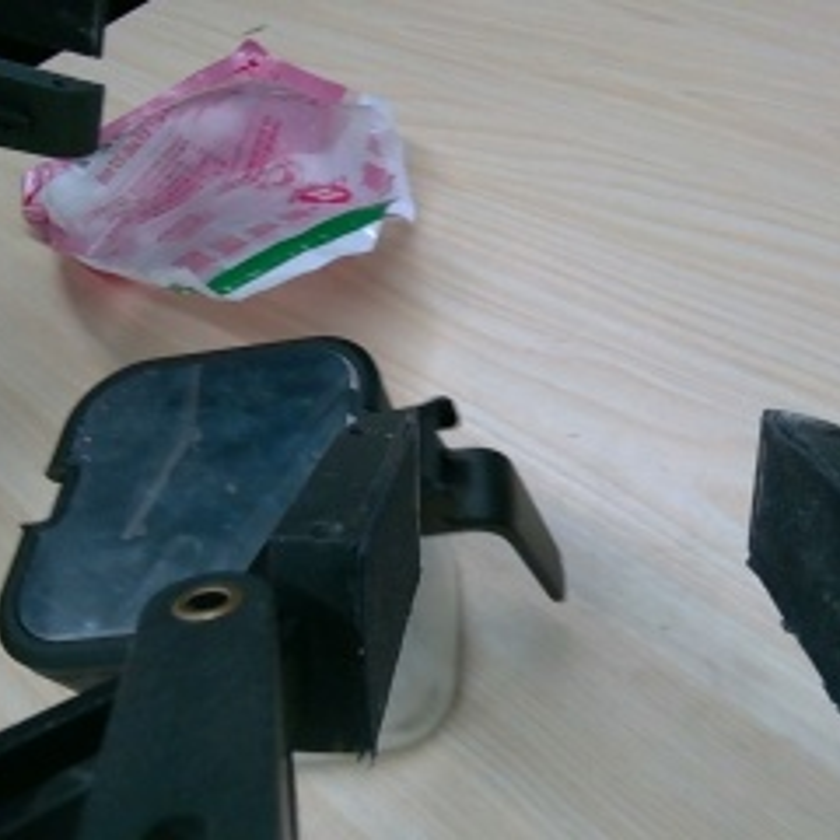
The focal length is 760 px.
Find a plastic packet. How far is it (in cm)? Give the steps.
Location: (239, 183)
Opposite edges: (100, 268), (380, 102)
Span in pixels = √((380 − 100)² + (268 − 102)²) = 326 px
Physical span ≈ 12.8 cm
Depth = focal length × physical span ÷ span in pixels = 760 × 12.8 ÷ 326 = 29.8 cm
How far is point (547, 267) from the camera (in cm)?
30.3
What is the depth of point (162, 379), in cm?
17.8
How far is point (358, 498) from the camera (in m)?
0.078
